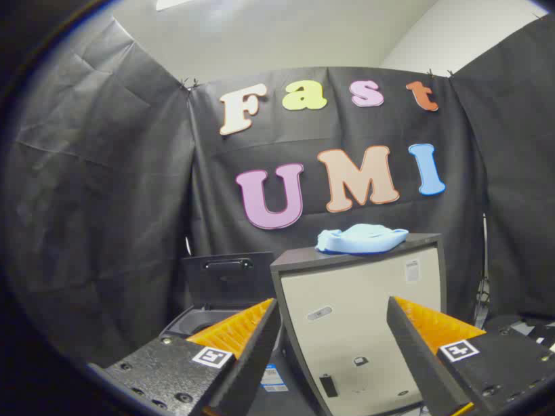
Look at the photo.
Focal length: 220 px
Question: How far back from the lens is the cream-fronted cabinet at 364,335?
Answer: About 322 mm.

Question: is the point at 484,156 more distant from the lens than the point at 314,54
Answer: No.

Question: Quick one: depth of the point at 188,135?
Answer: About 1102 mm.

Question: How do the point at 319,271 and the point at 236,156 compare, which is closer to the camera?
Answer: The point at 319,271.

Question: Give an estimate of the distance between the point at 218,137 and the cream-fronted cabinet at 364,335.
Answer: About 1110 mm.

Question: How far into the scene is the point at 444,74, counting from the camera?
Answer: About 887 mm.

Question: At what distance from the camera does the point at 218,137 appear?
Answer: About 1068 mm.

